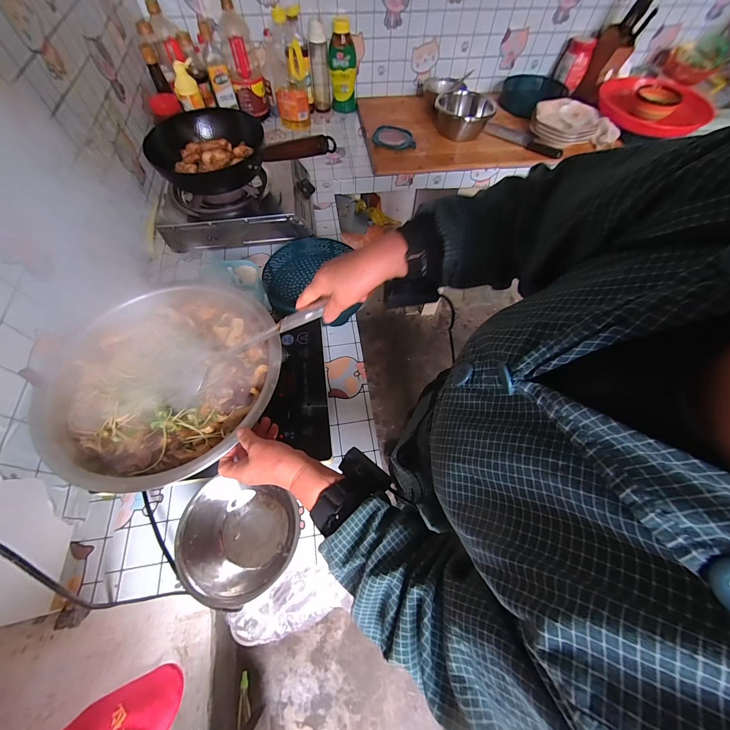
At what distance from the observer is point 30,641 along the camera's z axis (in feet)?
1.365

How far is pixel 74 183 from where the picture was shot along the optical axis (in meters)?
0.595

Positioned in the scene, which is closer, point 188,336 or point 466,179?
point 188,336

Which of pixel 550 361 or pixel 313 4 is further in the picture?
pixel 313 4

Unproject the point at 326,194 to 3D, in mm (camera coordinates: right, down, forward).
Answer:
(-119, -528, 955)

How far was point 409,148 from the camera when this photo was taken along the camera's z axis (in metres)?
1.001

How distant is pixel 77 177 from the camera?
23.81 inches

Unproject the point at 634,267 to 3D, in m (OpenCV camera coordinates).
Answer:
(0.178, -0.064, 0.204)

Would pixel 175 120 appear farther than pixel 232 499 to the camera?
Yes

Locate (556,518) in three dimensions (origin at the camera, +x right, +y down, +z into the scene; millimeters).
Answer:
(116, 93, 187)

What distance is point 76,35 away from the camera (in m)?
0.655

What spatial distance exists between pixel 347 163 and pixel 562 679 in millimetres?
1191

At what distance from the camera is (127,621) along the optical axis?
591mm

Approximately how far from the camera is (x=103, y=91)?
0.714 metres

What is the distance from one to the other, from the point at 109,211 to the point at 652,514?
970 mm

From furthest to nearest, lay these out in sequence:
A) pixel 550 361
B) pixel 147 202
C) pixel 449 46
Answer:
pixel 449 46 > pixel 147 202 > pixel 550 361

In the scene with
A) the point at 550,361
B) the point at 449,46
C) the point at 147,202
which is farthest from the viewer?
the point at 449,46

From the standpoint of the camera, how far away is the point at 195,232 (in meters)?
0.736

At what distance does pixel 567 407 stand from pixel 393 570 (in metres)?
0.228

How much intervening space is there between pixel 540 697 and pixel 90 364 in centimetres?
66.9

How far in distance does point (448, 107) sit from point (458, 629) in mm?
1349

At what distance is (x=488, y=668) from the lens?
20.5 centimetres

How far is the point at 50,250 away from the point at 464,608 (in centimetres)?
77.9
